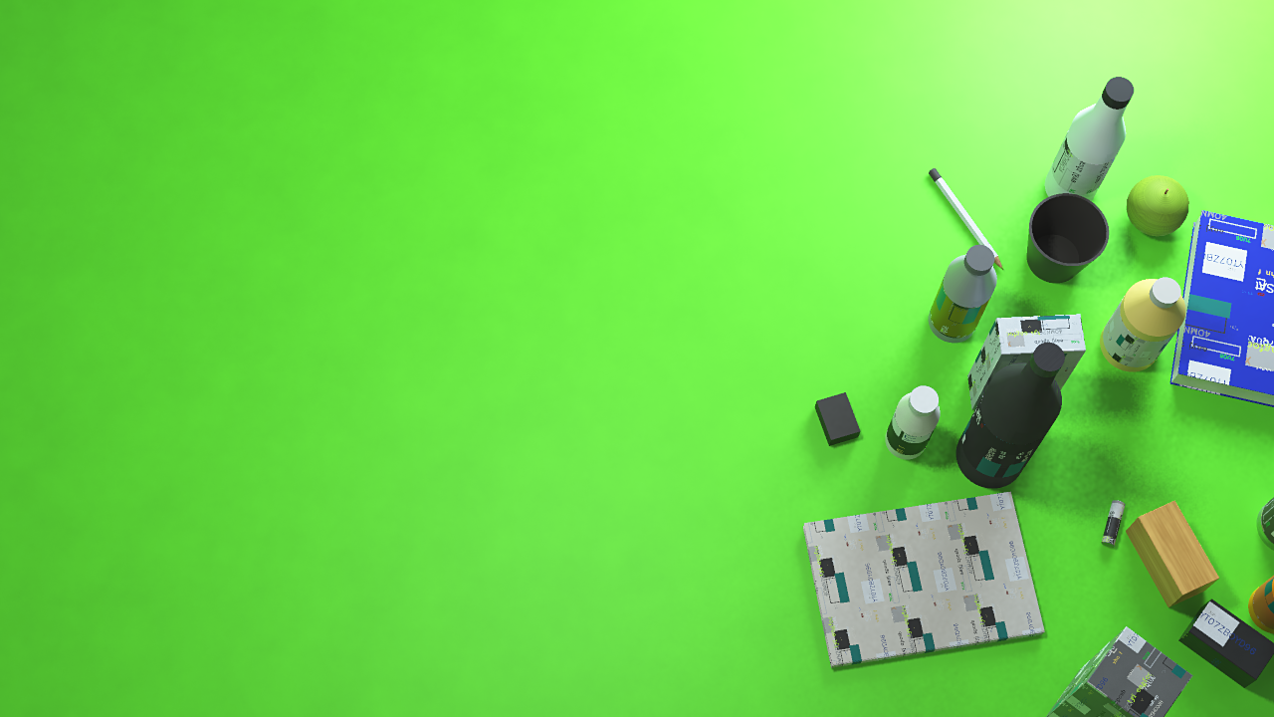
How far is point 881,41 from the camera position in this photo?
232.3 cm

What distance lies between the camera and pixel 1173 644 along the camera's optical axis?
2.06 m

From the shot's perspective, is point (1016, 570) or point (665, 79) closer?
point (1016, 570)

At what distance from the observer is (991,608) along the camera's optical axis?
2.06 metres

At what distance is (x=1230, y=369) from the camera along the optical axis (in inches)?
84.30

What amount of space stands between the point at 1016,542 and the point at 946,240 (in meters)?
0.37

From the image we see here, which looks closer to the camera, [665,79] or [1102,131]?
[1102,131]

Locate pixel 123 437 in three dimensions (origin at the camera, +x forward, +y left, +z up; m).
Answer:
(2.125, 0.564, -0.087)

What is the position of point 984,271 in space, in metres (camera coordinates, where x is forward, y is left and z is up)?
(2.029, -0.365, 0.091)

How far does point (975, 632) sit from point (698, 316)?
0.47 meters

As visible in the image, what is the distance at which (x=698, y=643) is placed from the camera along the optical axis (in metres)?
2.05

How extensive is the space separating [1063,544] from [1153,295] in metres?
0.29

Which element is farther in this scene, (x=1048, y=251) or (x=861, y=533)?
(x=1048, y=251)

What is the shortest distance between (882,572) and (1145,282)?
1.386ft

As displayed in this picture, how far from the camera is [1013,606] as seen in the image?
206.1 cm

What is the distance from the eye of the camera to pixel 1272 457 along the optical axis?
2.14 metres

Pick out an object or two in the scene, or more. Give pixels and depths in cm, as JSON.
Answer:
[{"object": "battery", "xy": [1113, 523], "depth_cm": 209.4}, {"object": "bottle", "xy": [1011, 419], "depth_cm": 194.0}]

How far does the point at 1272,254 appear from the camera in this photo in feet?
7.20
